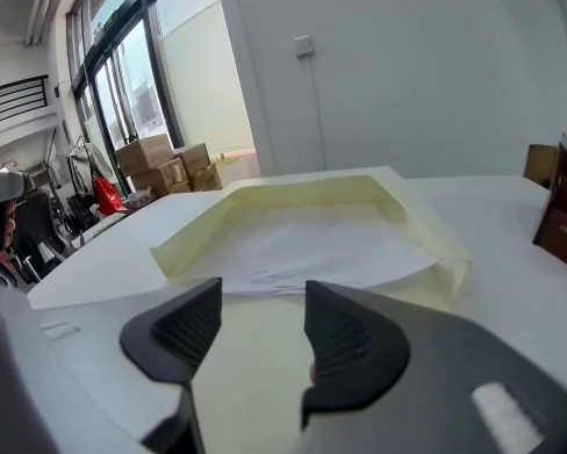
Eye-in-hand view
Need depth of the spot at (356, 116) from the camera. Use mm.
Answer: 710
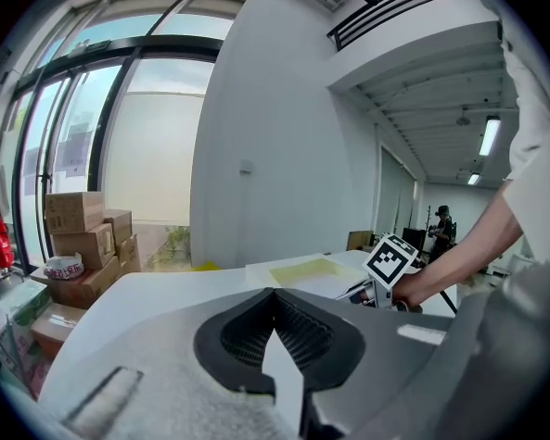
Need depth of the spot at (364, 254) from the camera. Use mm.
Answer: 731
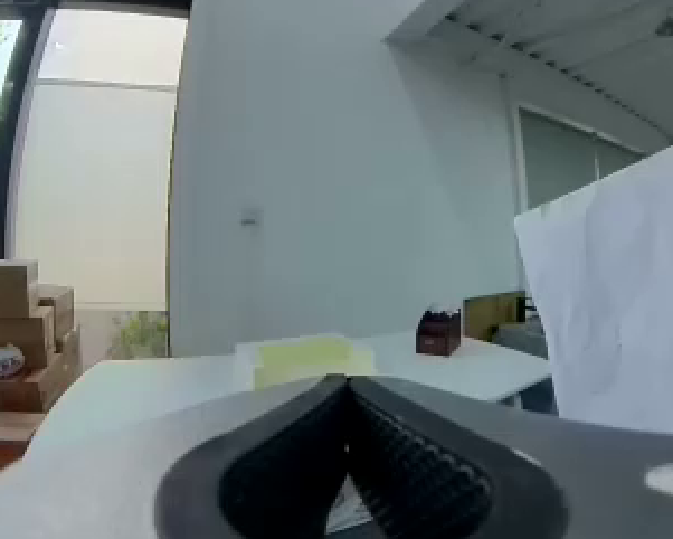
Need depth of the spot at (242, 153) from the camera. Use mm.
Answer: 1518
